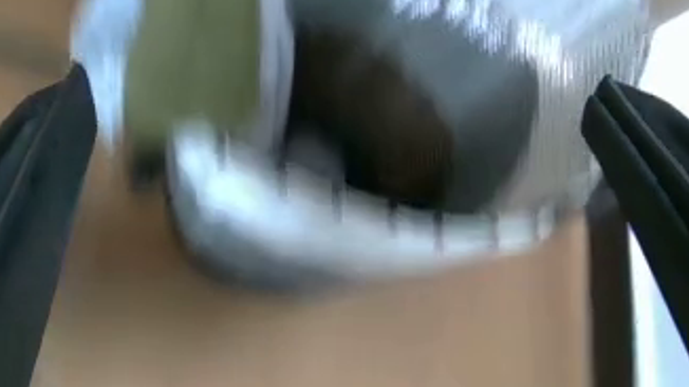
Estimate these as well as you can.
Which is more close to camera, the surface at x=533, y=11 or the surface at x=609, y=231? the surface at x=533, y=11
What's the front-to-back distance from the surface at x=258, y=96 to the surface at x=208, y=358, relative to the camera (cm)? 38.1 cm
How far would I have to move to get from the surface at x=571, y=20 to the surface at x=533, y=11 in a straight line (cm)? 4.3 cm
What's the distance to the surface at x=510, y=134 from the camera position (cm)? 80.3 cm
Are the camera and the surface at x=571, y=20 separated by more than 47 cm? yes
How far apart are the surface at x=510, y=134 and the surface at x=609, y=231 in real space, point to point (cm)? 43.1 cm
